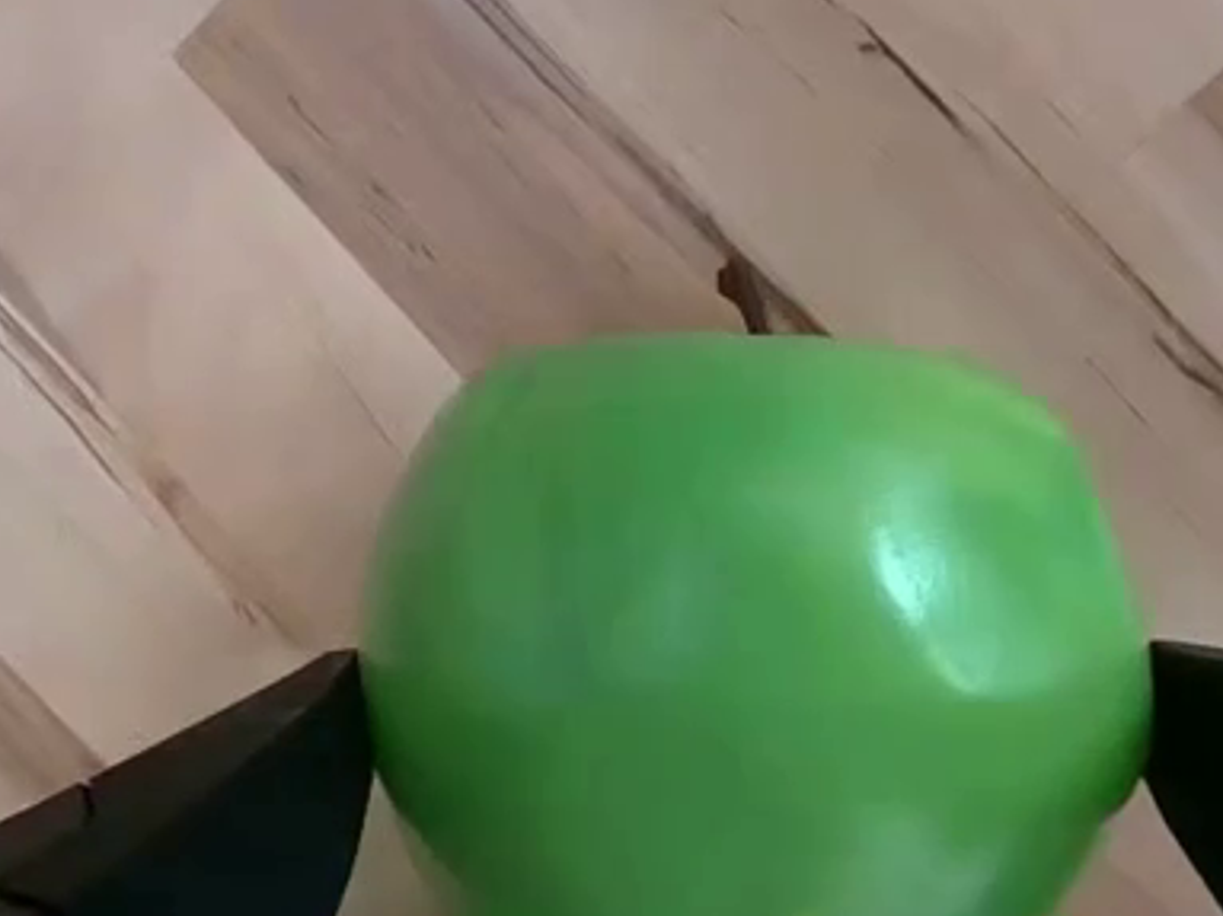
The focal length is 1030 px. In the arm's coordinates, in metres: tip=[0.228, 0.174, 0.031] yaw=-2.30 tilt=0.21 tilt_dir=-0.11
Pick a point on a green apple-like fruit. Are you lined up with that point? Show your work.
Green apple-like fruit: pixel (755, 687)
Where the gripper would land: (759, 685)
Error right in the image ≈ 0.000 m
Error up in the image ≈ 0.011 m
Image right, in the arm's axes = (cos(yaw), sin(yaw)) = (cos(-2.30), sin(-2.30)) = (-0.666, -0.746)
Image up, in the arm's axes = (-sin(yaw), cos(yaw)) = (0.746, -0.666)
Move = error right * image right + error up * image up = 0.000 * (-0.666, -0.746) + 0.011 * (0.746, -0.666) = (0.008, -0.007) m
Target = tip + move = (0.228, 0.174) + (0.008, -0.007) = (0.236, 0.167) m
Length of the move = sqrt(0.008^2 + (-0.007)^2) = 0.011 m
Lined up (within 0.02 m)? 0.011 < 0.02, so yes
